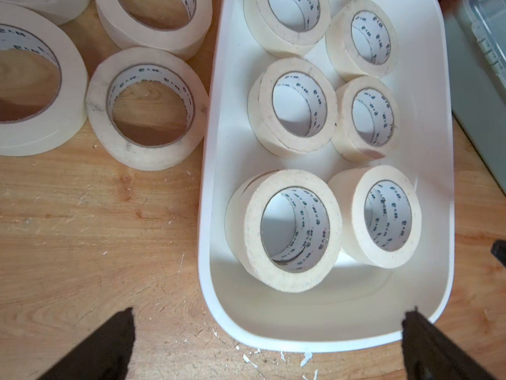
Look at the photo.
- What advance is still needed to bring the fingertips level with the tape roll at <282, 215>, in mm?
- 222 mm.
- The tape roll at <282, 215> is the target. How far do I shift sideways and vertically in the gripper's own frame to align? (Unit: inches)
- 1 in to the right; 4 in down.
